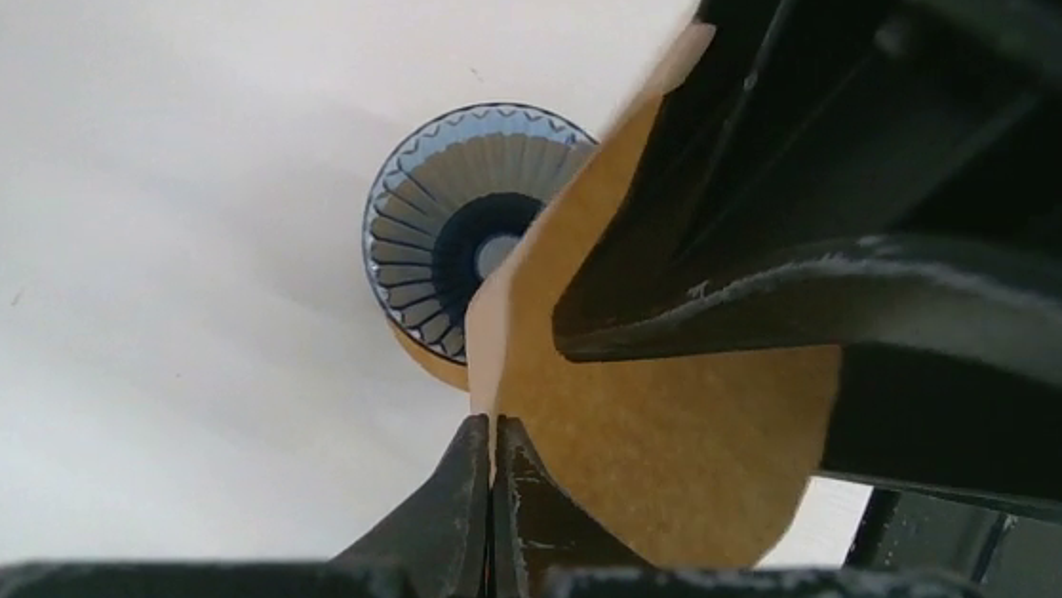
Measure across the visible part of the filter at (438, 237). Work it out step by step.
Real span ≈ 8.7 cm
Opposite edges: (390, 318), (519, 105)
Span in the image = √((519 - 390)² + (318 - 105)²) = 249 px
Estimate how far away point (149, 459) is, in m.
0.447
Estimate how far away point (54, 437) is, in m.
0.450
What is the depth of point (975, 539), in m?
0.427
